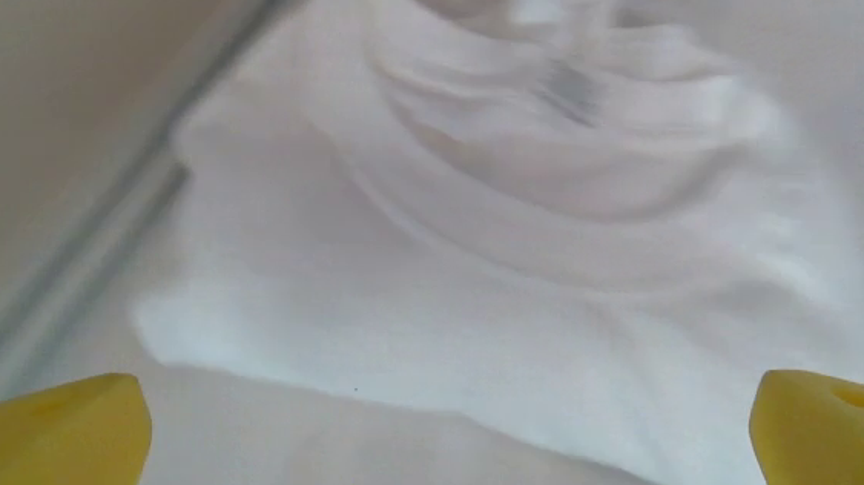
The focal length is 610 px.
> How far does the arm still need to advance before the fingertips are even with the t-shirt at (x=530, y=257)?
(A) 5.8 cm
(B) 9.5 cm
B
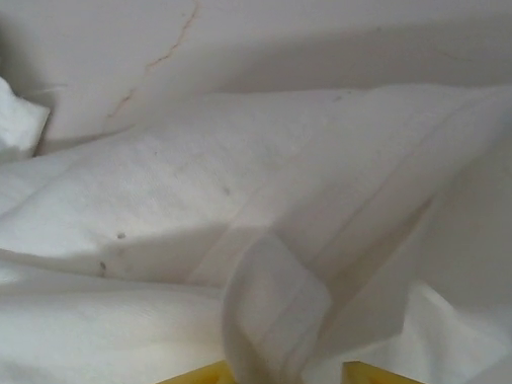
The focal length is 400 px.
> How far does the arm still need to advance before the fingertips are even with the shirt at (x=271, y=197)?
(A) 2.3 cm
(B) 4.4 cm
A
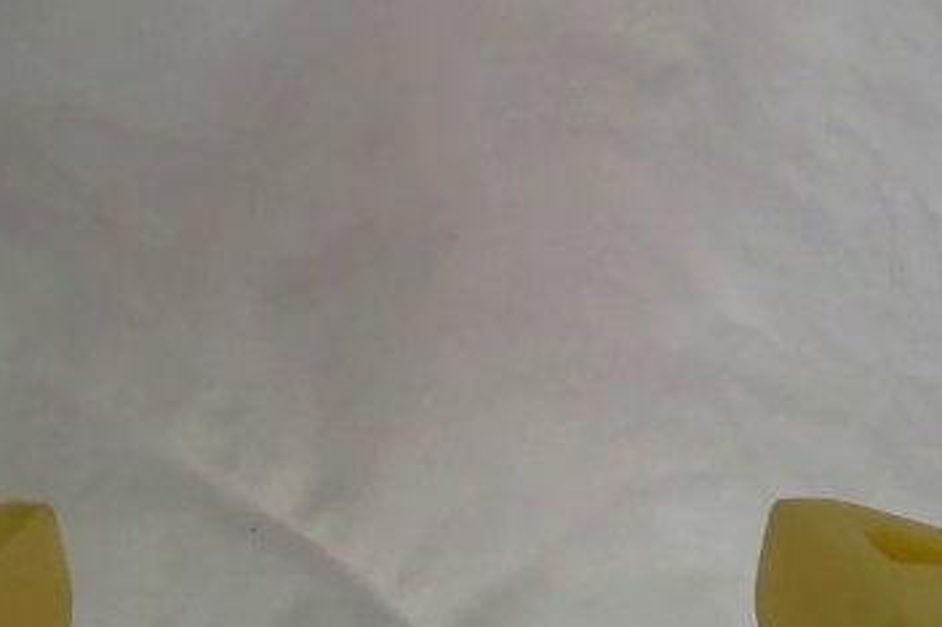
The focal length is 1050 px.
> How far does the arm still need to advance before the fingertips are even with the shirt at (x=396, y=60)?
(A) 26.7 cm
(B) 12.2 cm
B
